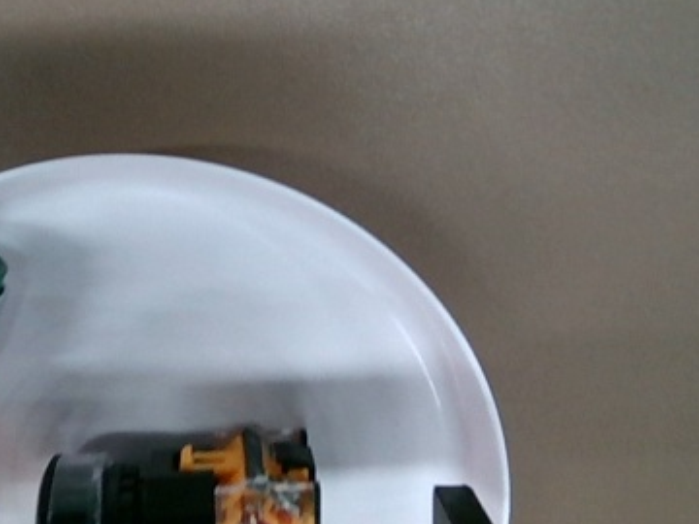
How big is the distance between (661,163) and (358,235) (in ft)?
0.267

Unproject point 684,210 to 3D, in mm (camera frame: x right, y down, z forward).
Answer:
(86, -14, 205)

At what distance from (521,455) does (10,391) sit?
0.141 metres

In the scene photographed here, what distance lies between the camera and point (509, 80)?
0.622 feet

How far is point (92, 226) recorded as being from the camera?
0.181m

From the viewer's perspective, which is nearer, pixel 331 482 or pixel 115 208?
pixel 115 208

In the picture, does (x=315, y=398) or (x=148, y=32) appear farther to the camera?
(x=315, y=398)

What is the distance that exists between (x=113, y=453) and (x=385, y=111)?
0.383 ft

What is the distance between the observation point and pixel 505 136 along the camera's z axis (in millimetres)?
193

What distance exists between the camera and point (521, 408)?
8.45 inches

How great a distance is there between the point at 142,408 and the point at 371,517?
0.229ft

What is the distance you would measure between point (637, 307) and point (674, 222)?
0.024 m

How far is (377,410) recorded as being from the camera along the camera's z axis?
204 millimetres

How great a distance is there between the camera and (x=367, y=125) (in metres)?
0.188

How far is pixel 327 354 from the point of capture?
0.651 ft

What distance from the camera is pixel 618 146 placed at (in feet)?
0.648

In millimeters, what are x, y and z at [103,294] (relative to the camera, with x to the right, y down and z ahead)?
(-63, 8, 188)

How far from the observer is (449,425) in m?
0.203

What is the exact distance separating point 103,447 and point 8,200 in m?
0.073

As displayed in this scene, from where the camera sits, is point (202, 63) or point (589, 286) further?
point (589, 286)

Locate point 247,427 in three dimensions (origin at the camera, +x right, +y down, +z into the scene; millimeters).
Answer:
(-28, 45, 204)
